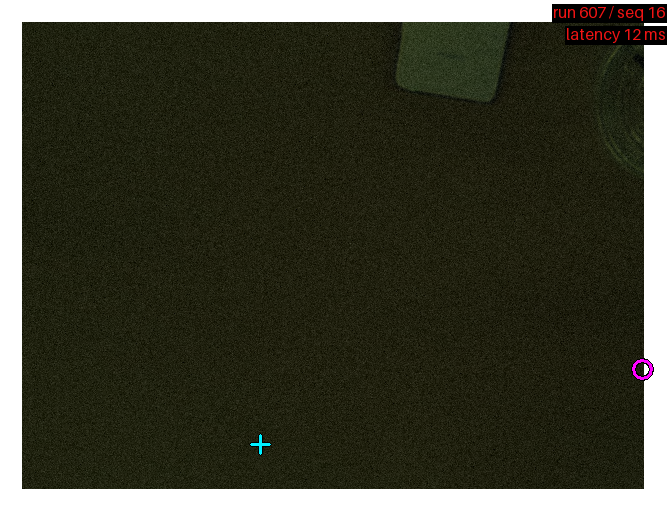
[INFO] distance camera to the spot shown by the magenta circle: 57.8cm.
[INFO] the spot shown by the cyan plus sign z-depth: 66.2cm.
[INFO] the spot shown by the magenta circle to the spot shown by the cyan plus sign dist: 35.1cm.
